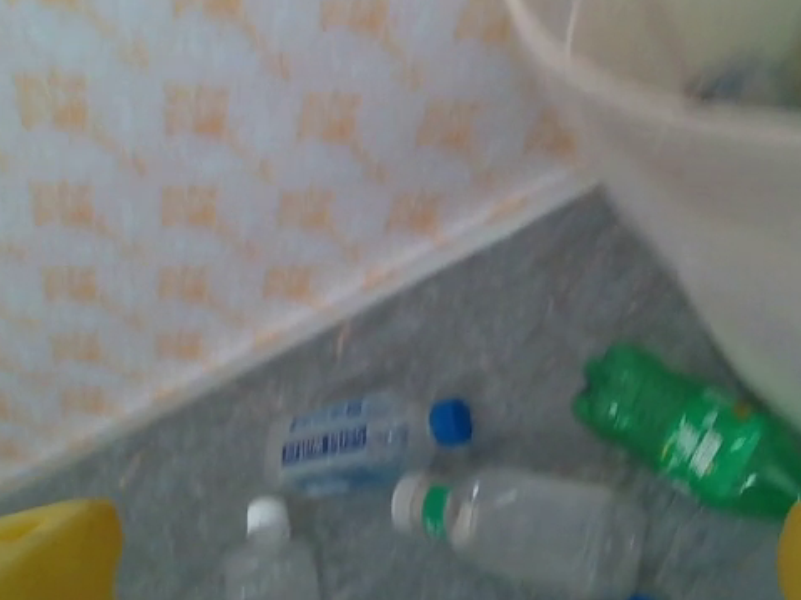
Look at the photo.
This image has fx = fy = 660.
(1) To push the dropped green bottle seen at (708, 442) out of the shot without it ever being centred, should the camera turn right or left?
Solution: Left
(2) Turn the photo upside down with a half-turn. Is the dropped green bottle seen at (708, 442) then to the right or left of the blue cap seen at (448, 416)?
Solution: Left
